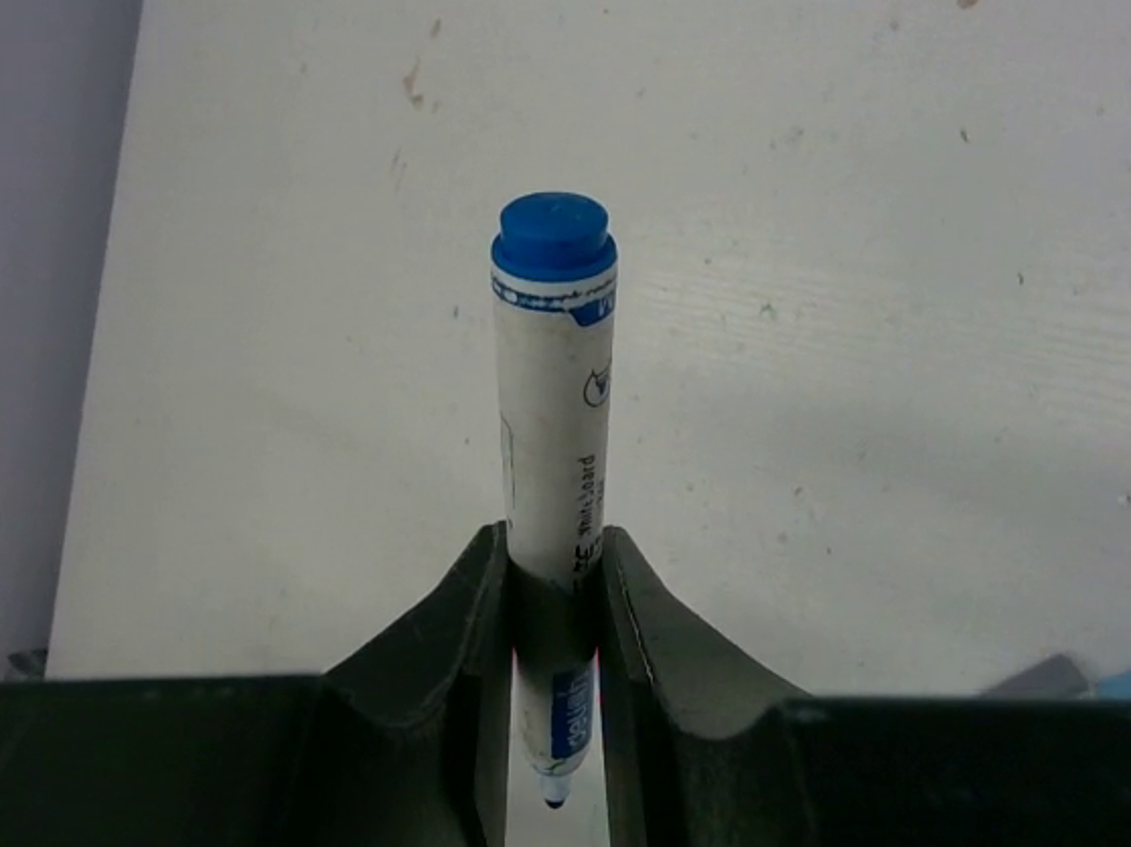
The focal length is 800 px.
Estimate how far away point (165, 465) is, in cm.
53.5
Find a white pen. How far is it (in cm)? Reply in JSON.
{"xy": [554, 250], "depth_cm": 8.9}
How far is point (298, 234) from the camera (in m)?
0.467
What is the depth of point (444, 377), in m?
0.399
